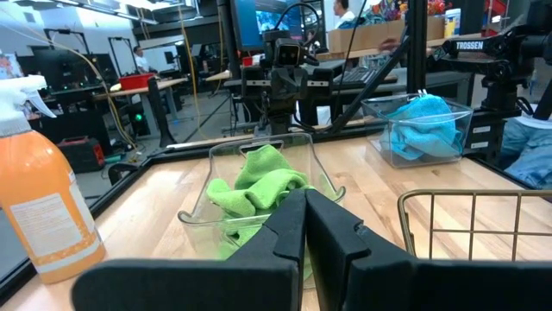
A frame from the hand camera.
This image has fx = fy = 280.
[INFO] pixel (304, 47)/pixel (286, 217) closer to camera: pixel (286, 217)
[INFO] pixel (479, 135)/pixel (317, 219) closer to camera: pixel (317, 219)
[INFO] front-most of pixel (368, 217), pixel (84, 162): pixel (368, 217)
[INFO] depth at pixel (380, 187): 49.6 cm
